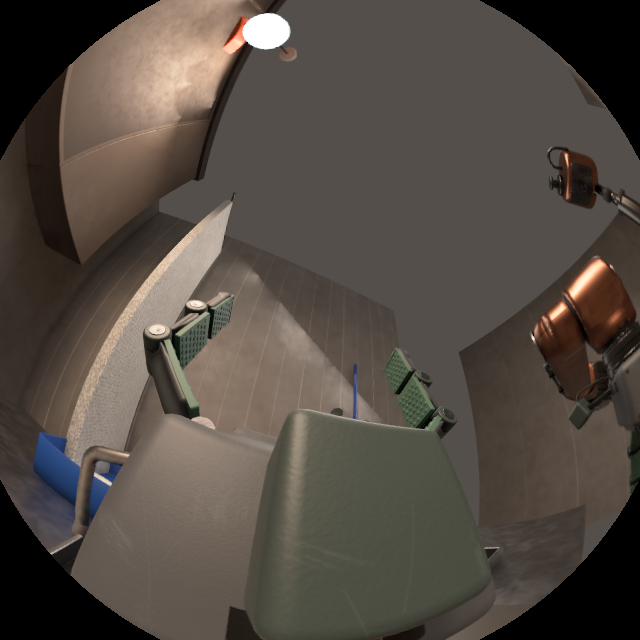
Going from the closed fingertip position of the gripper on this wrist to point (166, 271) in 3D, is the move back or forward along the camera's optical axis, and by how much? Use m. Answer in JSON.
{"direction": "forward", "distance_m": 0.527}

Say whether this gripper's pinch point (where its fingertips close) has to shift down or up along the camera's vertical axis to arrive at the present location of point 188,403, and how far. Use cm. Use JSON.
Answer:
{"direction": "down", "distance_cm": 1.7}

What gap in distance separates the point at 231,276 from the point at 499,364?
3056 millimetres

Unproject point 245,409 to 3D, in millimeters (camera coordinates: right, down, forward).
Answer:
(-394, 473, 1025)

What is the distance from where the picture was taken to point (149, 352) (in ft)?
0.267

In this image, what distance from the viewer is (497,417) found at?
173.7 centimetres

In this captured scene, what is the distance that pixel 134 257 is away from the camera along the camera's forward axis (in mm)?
1110

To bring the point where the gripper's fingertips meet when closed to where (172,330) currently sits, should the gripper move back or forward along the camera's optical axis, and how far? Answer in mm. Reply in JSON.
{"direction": "back", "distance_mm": 77}

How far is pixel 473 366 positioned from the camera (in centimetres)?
235.8

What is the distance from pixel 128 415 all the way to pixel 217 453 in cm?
105.6

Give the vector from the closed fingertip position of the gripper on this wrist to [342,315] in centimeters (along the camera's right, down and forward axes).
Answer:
(19.2, -5.0, 160.6)

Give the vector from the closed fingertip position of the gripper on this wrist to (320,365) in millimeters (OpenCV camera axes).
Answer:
(8, 289, 1235)

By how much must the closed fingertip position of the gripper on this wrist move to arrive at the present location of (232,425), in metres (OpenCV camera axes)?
(-0.440, 0.524, 0.772)

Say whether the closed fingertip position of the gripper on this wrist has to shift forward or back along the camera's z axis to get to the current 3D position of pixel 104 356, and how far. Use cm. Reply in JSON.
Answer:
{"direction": "forward", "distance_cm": 24.8}

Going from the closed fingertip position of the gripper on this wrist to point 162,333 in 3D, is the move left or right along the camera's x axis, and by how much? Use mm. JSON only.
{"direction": "left", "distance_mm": 71}

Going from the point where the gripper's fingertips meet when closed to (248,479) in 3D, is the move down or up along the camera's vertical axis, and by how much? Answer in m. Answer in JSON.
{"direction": "down", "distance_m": 0.020}

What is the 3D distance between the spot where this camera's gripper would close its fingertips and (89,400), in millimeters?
716

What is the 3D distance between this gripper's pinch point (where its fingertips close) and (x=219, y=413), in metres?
1.036

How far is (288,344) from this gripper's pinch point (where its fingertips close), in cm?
123.4

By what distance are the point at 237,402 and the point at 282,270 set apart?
3.662 feet
